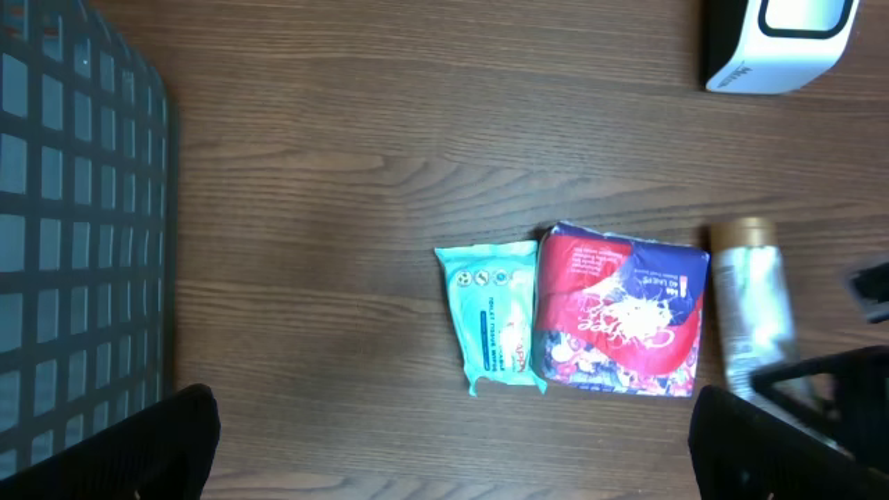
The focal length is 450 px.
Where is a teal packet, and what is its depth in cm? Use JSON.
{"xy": [489, 270], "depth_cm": 37.8}
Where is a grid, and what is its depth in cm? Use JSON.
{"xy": [88, 192], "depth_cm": 25.8}
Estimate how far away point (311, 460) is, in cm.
39.7
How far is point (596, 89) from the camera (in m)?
0.411
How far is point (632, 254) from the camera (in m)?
0.353
